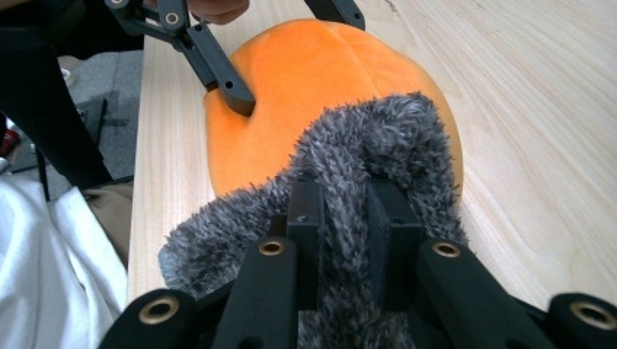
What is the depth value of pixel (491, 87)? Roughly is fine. 25cm
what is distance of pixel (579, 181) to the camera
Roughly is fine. 20cm
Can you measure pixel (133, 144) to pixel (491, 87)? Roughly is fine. 123cm
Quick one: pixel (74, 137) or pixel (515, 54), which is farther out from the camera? pixel (74, 137)
